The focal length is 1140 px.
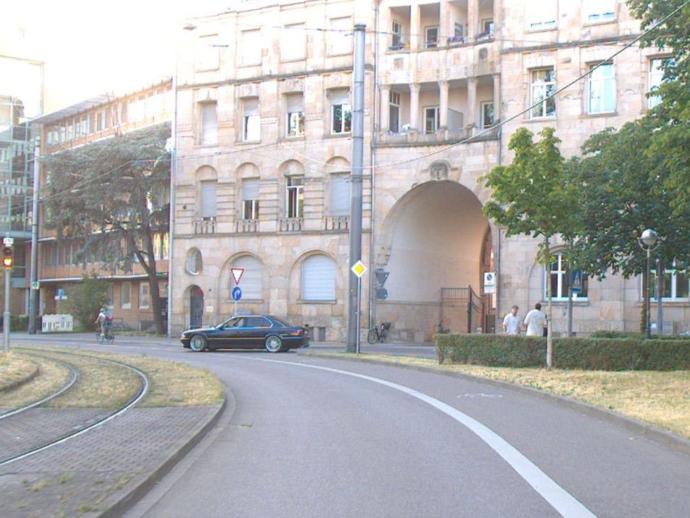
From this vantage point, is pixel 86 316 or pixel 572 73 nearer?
pixel 572 73

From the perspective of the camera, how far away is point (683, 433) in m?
15.1

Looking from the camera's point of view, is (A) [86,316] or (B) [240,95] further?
(A) [86,316]

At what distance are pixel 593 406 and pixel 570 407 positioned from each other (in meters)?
0.42

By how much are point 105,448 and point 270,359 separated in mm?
28132

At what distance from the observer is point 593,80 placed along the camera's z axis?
52319 millimetres

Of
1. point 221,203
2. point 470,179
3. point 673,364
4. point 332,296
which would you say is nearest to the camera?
point 673,364

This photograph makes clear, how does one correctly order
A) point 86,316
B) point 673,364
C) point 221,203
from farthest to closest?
point 86,316, point 221,203, point 673,364

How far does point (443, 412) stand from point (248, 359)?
23043 mm

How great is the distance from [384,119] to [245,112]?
893 cm

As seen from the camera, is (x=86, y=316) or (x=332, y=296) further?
(x=86, y=316)

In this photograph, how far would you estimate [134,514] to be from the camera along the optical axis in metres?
9.87

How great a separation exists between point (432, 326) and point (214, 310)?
39.6 feet

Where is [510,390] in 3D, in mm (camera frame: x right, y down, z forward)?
(3655, 2779, 24928)

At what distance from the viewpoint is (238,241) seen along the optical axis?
62998 millimetres

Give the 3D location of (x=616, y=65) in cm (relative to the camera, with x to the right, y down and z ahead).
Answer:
(1234, -841, 5109)

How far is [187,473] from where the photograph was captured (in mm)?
12682

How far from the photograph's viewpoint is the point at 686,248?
32872 millimetres

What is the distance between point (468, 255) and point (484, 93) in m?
11.5

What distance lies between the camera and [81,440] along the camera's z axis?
53.7ft

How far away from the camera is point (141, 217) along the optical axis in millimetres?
66881

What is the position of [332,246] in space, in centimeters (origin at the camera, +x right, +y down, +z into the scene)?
(-63, -62, 5943)

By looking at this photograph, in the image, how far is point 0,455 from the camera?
14565 mm
